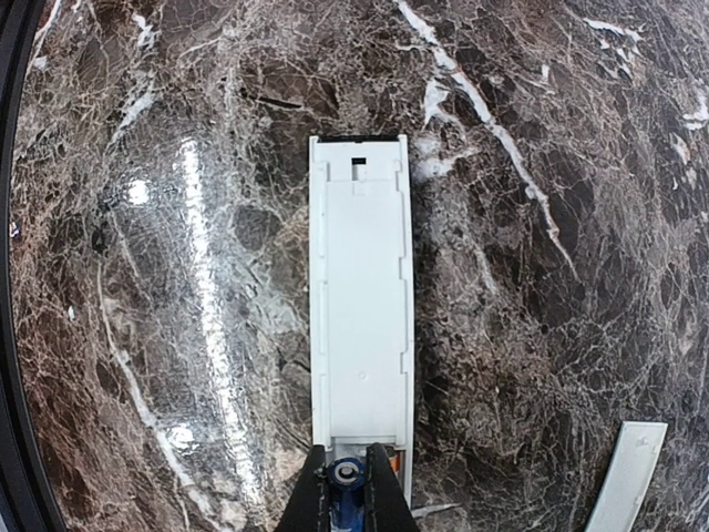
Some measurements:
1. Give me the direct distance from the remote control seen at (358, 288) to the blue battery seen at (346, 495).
5.5 centimeters
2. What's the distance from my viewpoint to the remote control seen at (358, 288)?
10.4 centimeters
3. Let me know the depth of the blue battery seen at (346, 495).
8.1 centimeters
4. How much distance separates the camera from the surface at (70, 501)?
12.1 centimeters
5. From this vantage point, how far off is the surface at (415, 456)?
12.1 centimeters
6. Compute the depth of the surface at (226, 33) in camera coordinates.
13.9 centimeters
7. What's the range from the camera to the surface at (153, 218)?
13.1 centimeters
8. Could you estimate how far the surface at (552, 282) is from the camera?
12.5 centimeters
